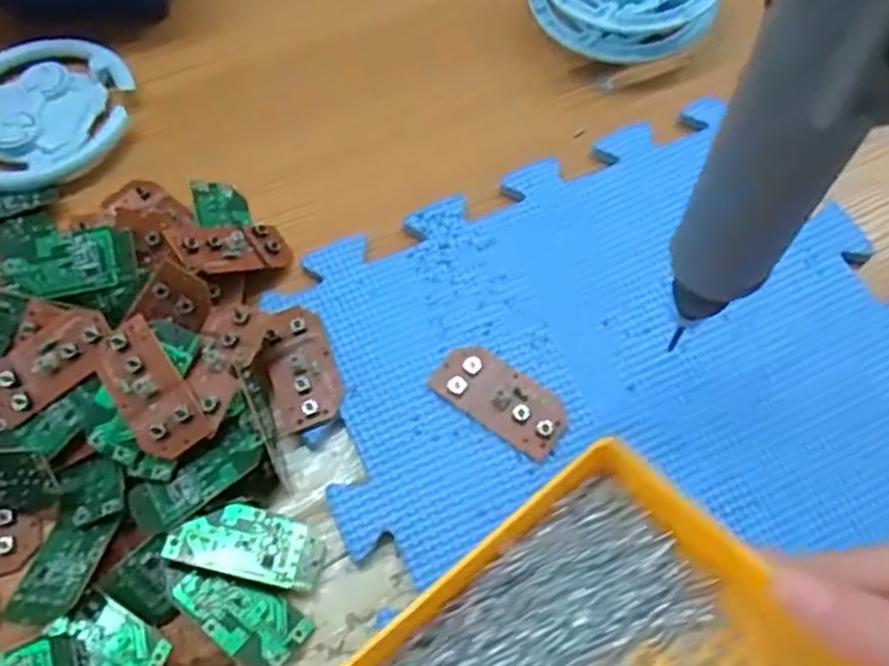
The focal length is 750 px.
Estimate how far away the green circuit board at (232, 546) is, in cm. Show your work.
Edge pixels: (168, 534), (318, 571)
Real size ≈ 6.3 cm
Apparent size = sqrt((318 - 168)^2 + (571 - 534)^2) = 154 px
Depth = focal length * real size / apparent size = 750 * 6.3 / 154 = 30.7 cm
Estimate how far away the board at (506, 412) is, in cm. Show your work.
Edge pixels: (443, 360), (559, 440)
Real size ≈ 6.2 cm
Apparent size = sqrt((559 - 443)^2 + (440 - 360)^2) = 141 px
Depth = focal length * real size / apparent size = 750 * 6.2 / 141 = 33.0 cm
